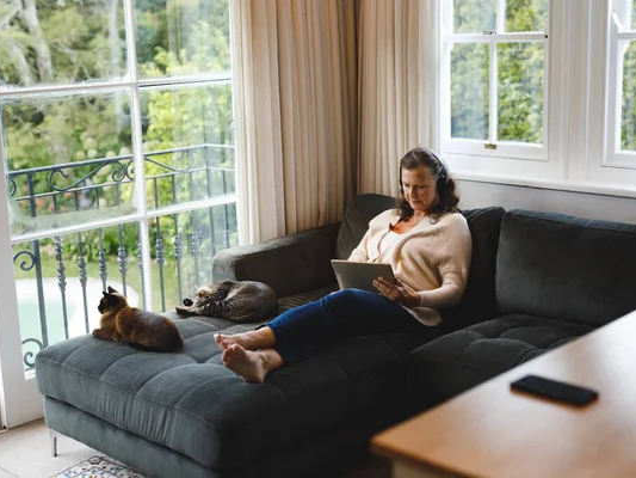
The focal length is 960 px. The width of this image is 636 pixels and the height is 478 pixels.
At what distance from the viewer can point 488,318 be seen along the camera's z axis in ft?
12.8

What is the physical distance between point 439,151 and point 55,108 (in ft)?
5.86

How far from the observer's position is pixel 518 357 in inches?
128

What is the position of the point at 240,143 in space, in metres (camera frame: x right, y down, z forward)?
(-0.36, -0.44, 4.47)

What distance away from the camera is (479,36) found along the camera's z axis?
14.4ft

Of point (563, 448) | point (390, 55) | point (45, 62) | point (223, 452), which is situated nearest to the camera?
point (563, 448)

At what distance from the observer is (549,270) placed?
12.1ft

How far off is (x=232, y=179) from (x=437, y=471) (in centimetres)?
305

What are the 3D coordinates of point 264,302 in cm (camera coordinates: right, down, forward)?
(-22, 26, 387)

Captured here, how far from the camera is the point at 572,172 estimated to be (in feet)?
13.6

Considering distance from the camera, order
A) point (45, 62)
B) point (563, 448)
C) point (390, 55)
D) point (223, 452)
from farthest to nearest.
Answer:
point (390, 55)
point (45, 62)
point (223, 452)
point (563, 448)

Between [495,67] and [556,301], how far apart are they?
1249 mm

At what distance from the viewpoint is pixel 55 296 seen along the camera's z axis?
412 cm

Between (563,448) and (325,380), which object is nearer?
(563,448)

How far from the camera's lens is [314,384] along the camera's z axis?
316 centimetres

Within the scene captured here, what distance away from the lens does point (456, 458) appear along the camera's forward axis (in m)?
1.74

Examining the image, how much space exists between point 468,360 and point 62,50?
6.80 ft

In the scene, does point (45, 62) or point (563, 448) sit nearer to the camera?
point (563, 448)

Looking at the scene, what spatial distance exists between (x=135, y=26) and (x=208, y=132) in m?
0.61

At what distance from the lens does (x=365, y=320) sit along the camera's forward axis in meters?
3.55

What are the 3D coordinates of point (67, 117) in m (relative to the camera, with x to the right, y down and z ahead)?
(-1.05, -0.51, 4.01)

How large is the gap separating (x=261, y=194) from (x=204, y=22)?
2.72 ft

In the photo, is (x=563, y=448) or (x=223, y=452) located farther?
(x=223, y=452)
